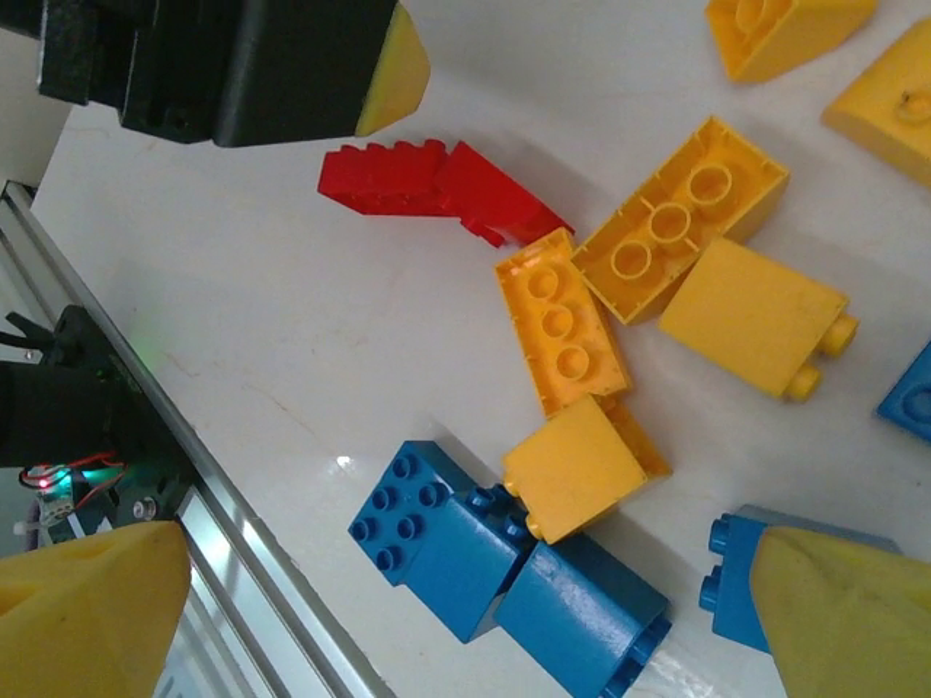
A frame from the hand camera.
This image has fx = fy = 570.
Input: Still short of the red lego @ x=380, y=181 after the jaws advance 20 cm straight ahead? Format: JSON
Output: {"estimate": false}
Input: How deep is the yellow brick @ x=745, y=311 relative to the fingertips, in the gripper's pointing direction, in centimetres? Format: JSON
Output: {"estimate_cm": 7.6}
Input: Is my end effector aligned on the red lego @ x=380, y=181 inside 2.3 cm? Format: JSON
Output: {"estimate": false}
Input: How far left or right of the fingertips is the yellow brick @ x=745, y=311, in centimetres? Format: JSON Use signs: + is right.
Output: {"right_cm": 7.5}
Input: lateral delta fingertips to the blue brick @ x=576, y=610
[centimetres] Format: JSON Positive means right.
Output: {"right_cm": 3.2}
Input: How much more must the gripper move forward for its fingers to be level with the blue brick @ x=576, y=610, in centimetres? Format: JSON
Output: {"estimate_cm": 4.8}
